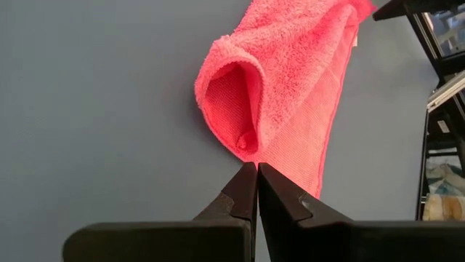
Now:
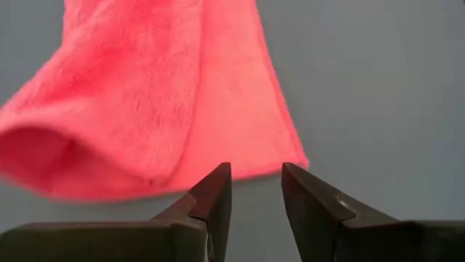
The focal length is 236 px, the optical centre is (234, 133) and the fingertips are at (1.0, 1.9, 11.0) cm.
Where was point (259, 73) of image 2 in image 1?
[321, 133]
